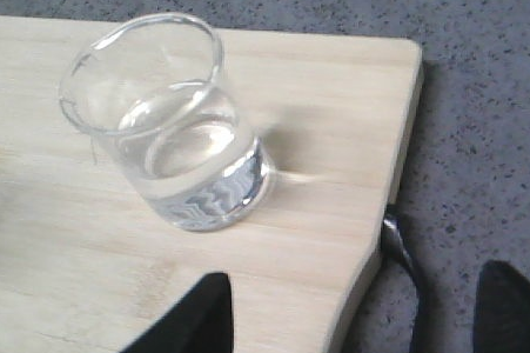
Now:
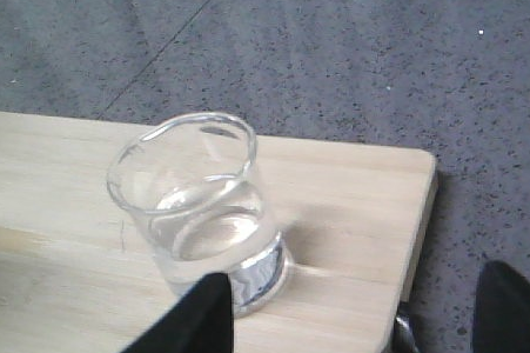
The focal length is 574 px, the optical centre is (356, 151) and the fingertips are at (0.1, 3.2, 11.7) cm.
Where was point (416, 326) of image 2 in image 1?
[404, 226]
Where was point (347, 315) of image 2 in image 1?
[332, 221]
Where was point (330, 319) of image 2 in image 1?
[316, 226]
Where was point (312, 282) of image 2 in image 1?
[294, 189]
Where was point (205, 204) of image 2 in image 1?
[172, 118]
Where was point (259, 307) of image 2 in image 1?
[242, 217]
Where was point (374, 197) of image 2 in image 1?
[356, 94]
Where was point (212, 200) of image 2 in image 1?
[180, 115]
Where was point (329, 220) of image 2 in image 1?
[310, 122]
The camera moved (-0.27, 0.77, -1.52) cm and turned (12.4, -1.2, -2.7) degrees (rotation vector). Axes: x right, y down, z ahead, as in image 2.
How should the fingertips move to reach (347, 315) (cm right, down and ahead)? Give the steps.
In image 1: (332, 221)
Lens distortion: small
With the camera's turn undone = (332, 221) rotated by (-12.4, 1.2, 2.7) degrees = (337, 351)
Parallax in y = 351 - 315 = 36 px
Pixels from centre = 351 - 151 = 200 px
Depth = (focal length · move down - pixels from centre · move ahead) / parallax = (574 · 0.77 - 200 · (-1.52)) / 36 = (441.98 - (-304)) / 36 = 745.98 / 36 = 20.7 cm
Right of the camera = (x - centre x) · depth / focal length = (347 - 356) · 20.7 / 574 = -0.3 cm
Down from the camera = (y - centre y) · depth / focal length = (315 - 151) · 20.7 / 574 = 5.9 cm
Offset = (right, down, depth) - fingertips = (-0.3, 5.9, 20.7) - (0.1, 3.2, 11.7) = (-0.4, 2.7, 9.0) cm
If I closed now, would that point be between the fingertips? no
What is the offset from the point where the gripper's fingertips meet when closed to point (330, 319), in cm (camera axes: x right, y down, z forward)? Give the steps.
In image 1: (316, 226)
Lens distortion: small
With the camera's turn undone = (316, 226) rotated by (-12.4, 1.2, 2.7) degrees = (320, 356)
Parallax in y = 356 - 319 = 37 px
Pixels from centre = 356 - 151 = 205 px
Depth = (focal length · move down - pixels from centre · move ahead) / parallax = (574 · 0.77 - 205 · (-1.52)) / 37 = (441.98 - (-311.6)) / 37 = 753.58 / 37 = 20.4 cm
Right of the camera = (x - centre x) · depth / focal length = (330 - 356) · 20.4 / 574 = -0.9 cm
Down from the camera = (y - centre y) · depth / focal length = (319 - 151) · 20.4 / 574 = 6.0 cm
Offset = (right, down, depth) - fingertips = (-0.9, 6.0, 20.4) - (0.1, 3.2, 11.7) = (-1.0, 2.8, 8.7) cm
If I closed now, would that point be between the fingertips? no
